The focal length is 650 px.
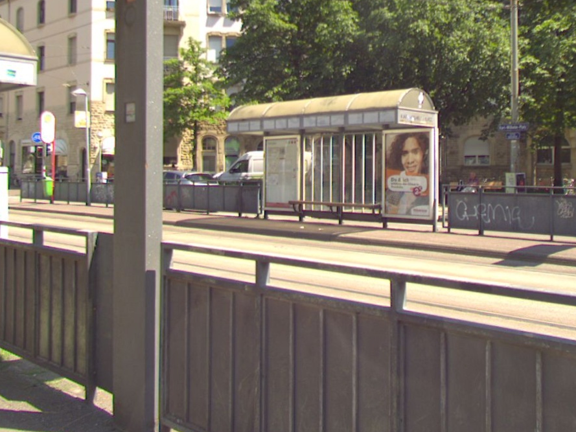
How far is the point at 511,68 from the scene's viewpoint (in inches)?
947

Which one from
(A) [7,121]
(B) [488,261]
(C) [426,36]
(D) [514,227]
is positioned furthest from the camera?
(A) [7,121]

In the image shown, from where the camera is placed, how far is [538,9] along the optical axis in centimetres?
2496

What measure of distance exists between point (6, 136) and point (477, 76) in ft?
141

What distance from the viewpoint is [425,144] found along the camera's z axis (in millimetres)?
13283

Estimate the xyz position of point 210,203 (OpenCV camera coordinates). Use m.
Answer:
(-2.20, -0.37, 18.69)

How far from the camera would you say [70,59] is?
46.3 meters

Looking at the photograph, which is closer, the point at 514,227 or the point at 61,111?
the point at 514,227

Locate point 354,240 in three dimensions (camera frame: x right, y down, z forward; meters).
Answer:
(1.29, 0.45, 12.42)

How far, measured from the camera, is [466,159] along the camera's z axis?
146ft

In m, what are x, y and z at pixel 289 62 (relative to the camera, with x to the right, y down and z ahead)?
(0.09, -7.10, 30.32)

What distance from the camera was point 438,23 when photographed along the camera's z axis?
22.0 meters

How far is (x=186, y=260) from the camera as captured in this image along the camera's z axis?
423 inches

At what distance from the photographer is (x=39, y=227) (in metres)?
4.08

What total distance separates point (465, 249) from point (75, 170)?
39.2 meters

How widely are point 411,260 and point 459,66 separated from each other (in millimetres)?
13628

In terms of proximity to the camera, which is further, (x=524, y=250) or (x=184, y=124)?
(x=184, y=124)

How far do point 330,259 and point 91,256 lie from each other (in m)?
4.15

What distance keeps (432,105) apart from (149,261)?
6385 millimetres

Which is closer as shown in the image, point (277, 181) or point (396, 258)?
point (396, 258)

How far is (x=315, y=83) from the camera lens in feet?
87.4

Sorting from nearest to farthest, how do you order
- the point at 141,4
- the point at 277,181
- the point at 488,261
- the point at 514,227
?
the point at 141,4
the point at 488,261
the point at 514,227
the point at 277,181

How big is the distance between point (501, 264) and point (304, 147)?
23.2ft
